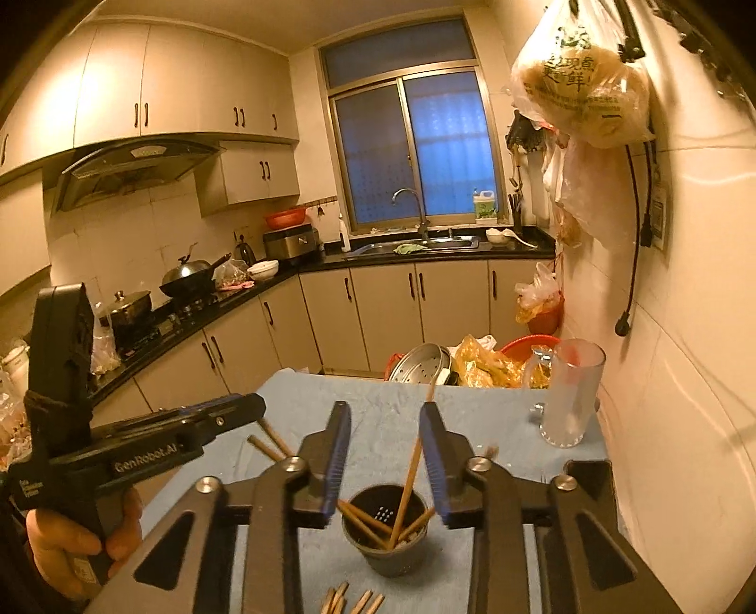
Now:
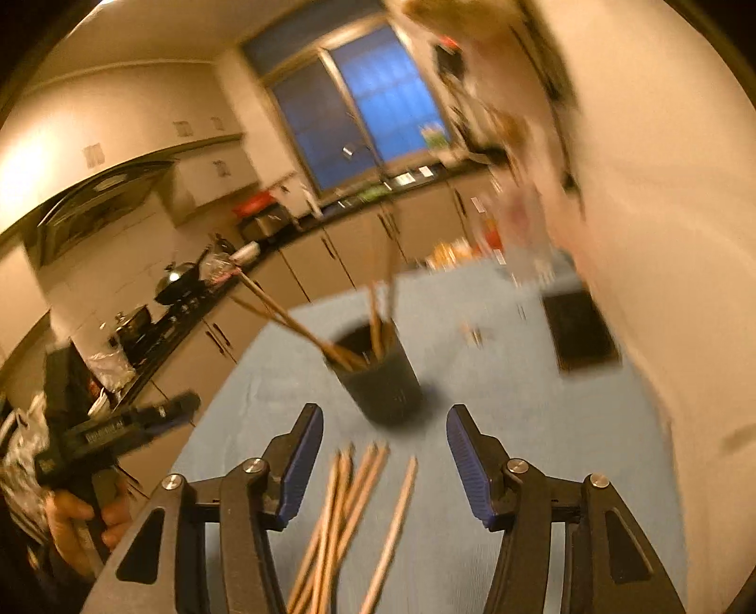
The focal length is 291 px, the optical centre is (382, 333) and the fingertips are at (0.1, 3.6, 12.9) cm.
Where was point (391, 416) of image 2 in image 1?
[395, 575]
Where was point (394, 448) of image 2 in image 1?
[389, 603]
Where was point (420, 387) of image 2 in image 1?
[427, 547]
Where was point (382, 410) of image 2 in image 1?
[388, 572]
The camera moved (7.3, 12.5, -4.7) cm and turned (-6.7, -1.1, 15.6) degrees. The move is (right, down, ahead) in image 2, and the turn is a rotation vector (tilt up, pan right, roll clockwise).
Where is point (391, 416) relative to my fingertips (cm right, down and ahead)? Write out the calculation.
Match in image 1: (395, 575)
Lens distortion: too large to triangulate
Estimated depth ≈ 30.4 cm
Right of the camera ≈ 1.0 cm
Down from the camera ≈ 9.0 cm
From the fingertips = (right, down, depth) - fingertips = (1.0, 9.0, 30.4) - (0.1, 3.6, 12.9) = (0.9, 5.4, 17.5) cm
Would the fingertips close on that exact spot? no
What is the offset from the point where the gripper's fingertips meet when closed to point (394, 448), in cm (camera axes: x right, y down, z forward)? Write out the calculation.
Match in image 1: (389, 603)
Lens distortion: too large to triangulate
Estimated depth ≈ 28.9 cm
Right of the camera ≈ 1.2 cm
Down from the camera ≈ 12.1 cm
From the fingertips = (right, down, depth) - fingertips = (1.2, 12.1, 28.9) - (0.1, 3.6, 12.9) = (1.1, 8.5, 16.0) cm
Would the fingertips close on that exact spot? no
